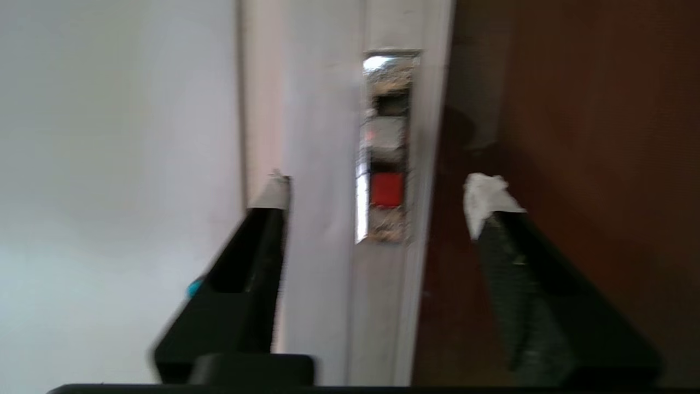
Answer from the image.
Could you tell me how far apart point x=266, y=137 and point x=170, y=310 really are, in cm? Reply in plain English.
It's about 30.7 cm.
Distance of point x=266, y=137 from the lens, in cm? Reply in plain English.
Approximately 39.3 cm.
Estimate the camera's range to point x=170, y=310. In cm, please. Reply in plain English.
I'd say 50.5 cm.
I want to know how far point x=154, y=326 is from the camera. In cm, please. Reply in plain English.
Roughly 52.0 cm from the viewpoint.
